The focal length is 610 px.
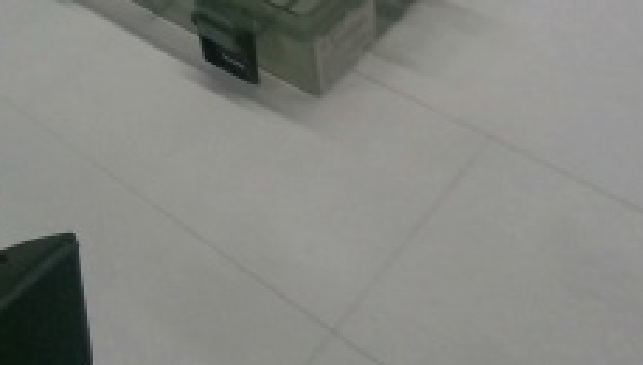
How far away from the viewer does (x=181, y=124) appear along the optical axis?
243 millimetres

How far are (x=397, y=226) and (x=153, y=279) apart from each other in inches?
3.31

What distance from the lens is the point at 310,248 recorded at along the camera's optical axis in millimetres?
204

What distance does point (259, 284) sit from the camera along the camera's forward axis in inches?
7.81

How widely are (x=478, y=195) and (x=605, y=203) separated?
0.136ft

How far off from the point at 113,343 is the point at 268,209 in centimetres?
6.8

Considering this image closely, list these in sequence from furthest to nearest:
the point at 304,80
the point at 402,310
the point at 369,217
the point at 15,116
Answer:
the point at 15,116 → the point at 304,80 → the point at 369,217 → the point at 402,310

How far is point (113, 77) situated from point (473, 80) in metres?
0.15

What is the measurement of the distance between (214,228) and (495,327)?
0.325 feet

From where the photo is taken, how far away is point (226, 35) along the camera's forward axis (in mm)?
229

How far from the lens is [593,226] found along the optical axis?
197 mm

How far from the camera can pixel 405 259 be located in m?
0.20

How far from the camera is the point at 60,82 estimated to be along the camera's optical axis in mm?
265

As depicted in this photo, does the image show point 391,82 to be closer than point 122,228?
No

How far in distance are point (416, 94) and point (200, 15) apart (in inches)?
3.41

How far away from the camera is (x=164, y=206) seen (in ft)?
0.72

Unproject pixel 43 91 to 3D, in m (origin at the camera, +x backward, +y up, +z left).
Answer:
(-0.263, 0.038, 0.118)

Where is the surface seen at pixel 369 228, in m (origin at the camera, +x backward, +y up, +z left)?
(-0.206, -0.016, -0.016)

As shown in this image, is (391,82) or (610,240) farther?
(391,82)

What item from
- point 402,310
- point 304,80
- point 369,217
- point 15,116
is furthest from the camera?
point 15,116

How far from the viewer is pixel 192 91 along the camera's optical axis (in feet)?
0.83

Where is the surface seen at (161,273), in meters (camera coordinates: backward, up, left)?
(-0.205, -0.031, 0.054)
